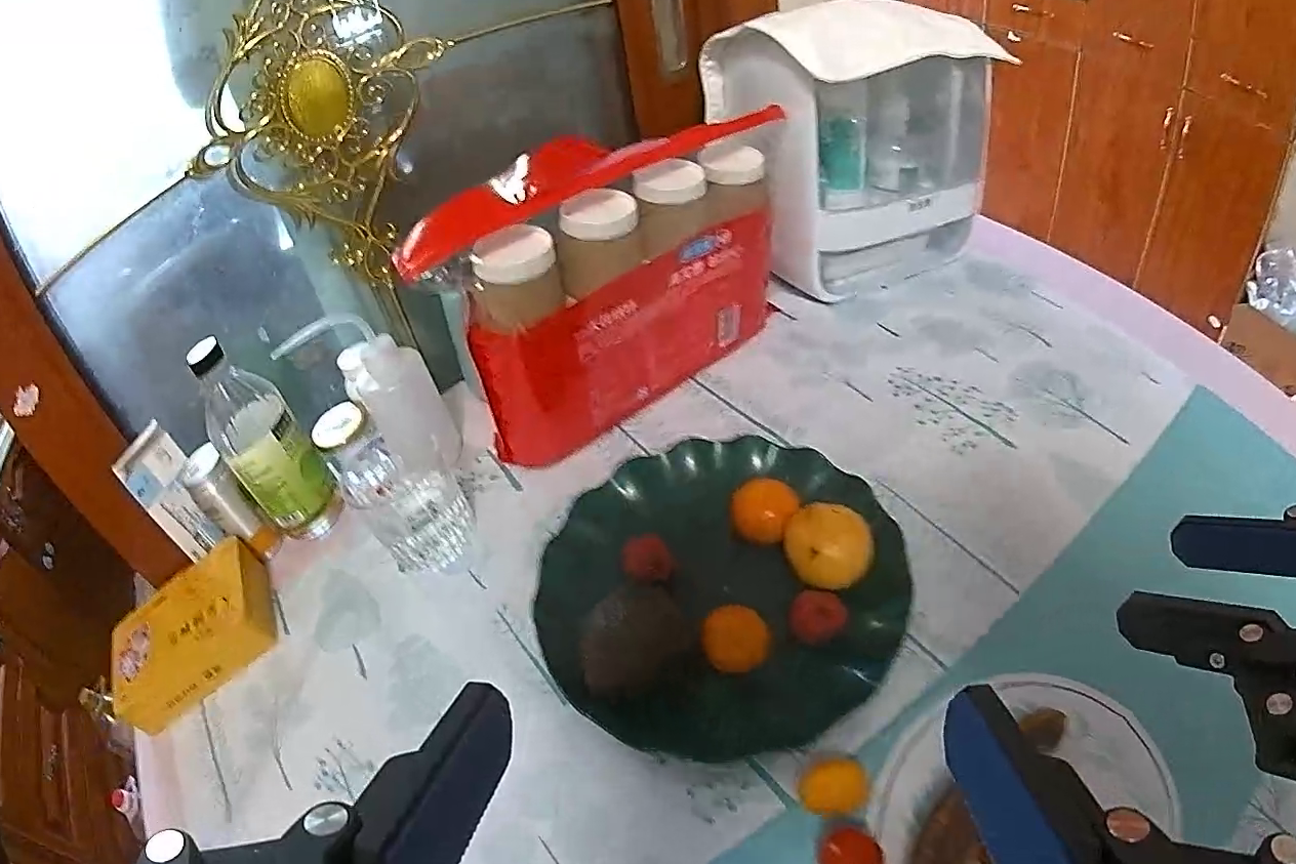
To put the yellow box located at (208, 619) at the image centre by turning the camera, should the camera turn right or left?
(A) right (B) left
(B) left
If the small red tomato located at (852, 860) rested centered on top of the dark green plate located at (703, 716), would it hide the dark green plate located at (703, 716) from a camera looking straight down?
(A) yes (B) no
(B) no
To slide the small red tomato located at (852, 860) to the horizontal centre of the photo, which way should it move, left or right?
(A) left (B) right
(A) left
Is this statement false or true: the dark green plate located at (703, 716) is larger than the small red tomato located at (852, 860) in real life?
(A) false (B) true
(B) true
